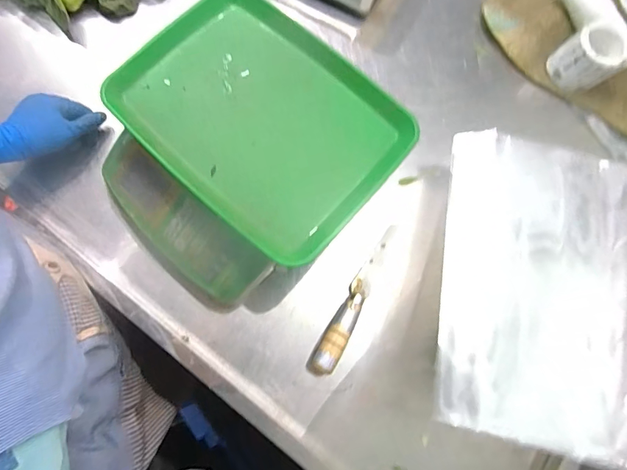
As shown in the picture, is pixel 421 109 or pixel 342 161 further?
pixel 421 109

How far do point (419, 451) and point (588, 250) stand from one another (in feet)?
1.00

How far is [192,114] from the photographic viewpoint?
1.332 feet

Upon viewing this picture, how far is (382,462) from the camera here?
45.3 centimetres

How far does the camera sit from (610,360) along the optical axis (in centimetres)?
44.9

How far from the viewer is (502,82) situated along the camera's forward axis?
1.889 feet

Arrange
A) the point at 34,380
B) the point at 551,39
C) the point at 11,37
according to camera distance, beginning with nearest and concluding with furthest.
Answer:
the point at 34,380 → the point at 11,37 → the point at 551,39

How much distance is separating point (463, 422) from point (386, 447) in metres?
0.12

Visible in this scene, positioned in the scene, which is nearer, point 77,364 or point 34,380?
point 34,380

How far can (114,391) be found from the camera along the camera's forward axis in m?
0.40

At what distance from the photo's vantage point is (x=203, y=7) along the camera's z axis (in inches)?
16.59

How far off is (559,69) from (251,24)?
1.415ft

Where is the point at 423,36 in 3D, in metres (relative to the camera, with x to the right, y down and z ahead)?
(0.162, -0.299, 0.582)

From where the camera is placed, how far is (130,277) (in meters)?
0.46

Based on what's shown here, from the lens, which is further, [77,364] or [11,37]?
[11,37]

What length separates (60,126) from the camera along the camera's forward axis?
1.397ft

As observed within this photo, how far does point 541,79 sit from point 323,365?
19.97 inches

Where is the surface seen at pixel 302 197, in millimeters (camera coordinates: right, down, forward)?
(-13, -40, 403)

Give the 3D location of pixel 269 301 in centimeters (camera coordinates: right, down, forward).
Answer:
(-5.9, 8.5, 50.3)

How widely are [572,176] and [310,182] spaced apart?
0.32 meters

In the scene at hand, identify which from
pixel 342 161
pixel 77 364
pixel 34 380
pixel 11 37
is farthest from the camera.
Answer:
pixel 11 37

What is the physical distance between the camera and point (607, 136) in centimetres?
57.7

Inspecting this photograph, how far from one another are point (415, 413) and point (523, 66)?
1.649 ft
